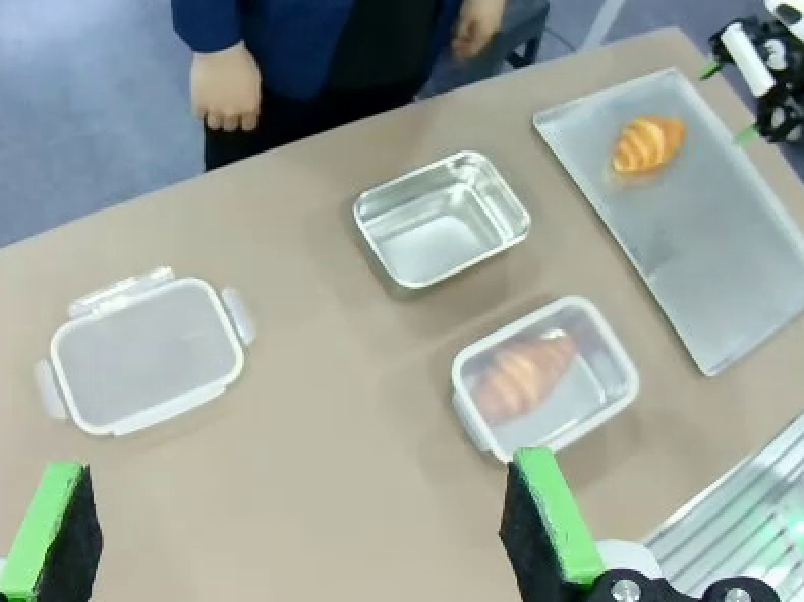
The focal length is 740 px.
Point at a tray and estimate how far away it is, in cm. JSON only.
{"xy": [715, 245], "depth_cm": 88.1}
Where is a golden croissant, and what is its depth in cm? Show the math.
Location: (526, 371)
Opposite edges: (516, 342), (536, 404)
Size in the image = √((536 - 516)² + (404 - 342)²) = 65 px
True size ≈ 7.2 cm
Distance from the camera = focal length × true size / size in the image = 740 × 7.2 / 65 = 82.0 cm
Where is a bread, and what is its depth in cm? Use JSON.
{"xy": [652, 139], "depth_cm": 89.1}
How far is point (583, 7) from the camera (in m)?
2.33
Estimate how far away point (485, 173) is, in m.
0.84
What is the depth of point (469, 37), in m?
1.00
